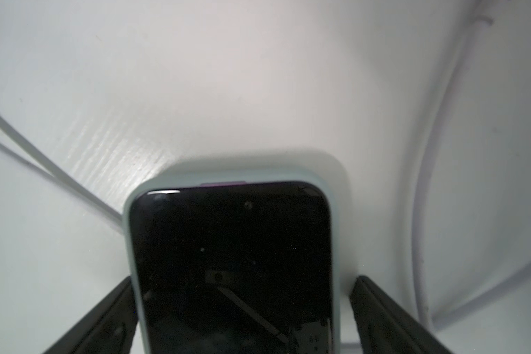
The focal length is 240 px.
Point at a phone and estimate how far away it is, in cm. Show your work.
Position in the image: (231, 250)
Opposite edges: (131, 277), (335, 266)
Apparent size = √((335 − 131)² + (277 − 266)²) = 204 px
Actual size ≈ 7.4 cm
Distance = focal length × actual size / apparent size = 240 × 7.4 / 204 = 8.7 cm
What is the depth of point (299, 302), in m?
0.09
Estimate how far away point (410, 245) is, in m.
0.09
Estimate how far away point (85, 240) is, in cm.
10.0
